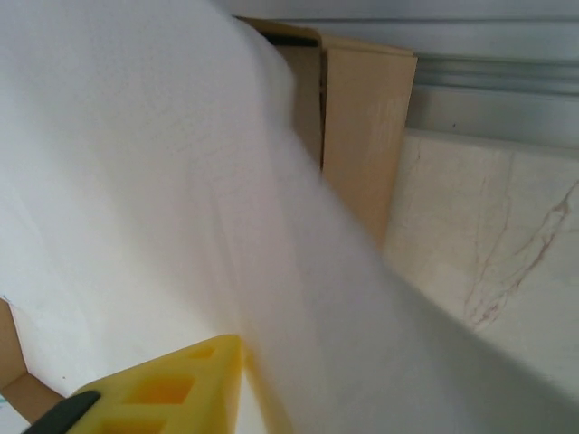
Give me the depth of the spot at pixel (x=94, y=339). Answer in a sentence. In this image, the depth of the spot at pixel (x=94, y=339) is roughly 0.16 m.
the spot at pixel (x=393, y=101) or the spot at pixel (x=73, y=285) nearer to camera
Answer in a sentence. Checking the spot at pixel (x=393, y=101) against the spot at pixel (x=73, y=285), the one with less depth is the spot at pixel (x=393, y=101).
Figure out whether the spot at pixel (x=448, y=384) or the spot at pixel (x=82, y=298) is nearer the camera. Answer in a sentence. Depth-wise, of the spot at pixel (x=82, y=298) and the spot at pixel (x=448, y=384), the nearer is the spot at pixel (x=448, y=384).
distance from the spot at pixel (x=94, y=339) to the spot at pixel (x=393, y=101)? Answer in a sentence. A string stretched from the spot at pixel (x=94, y=339) to the spot at pixel (x=393, y=101) would measure 0.16 m.
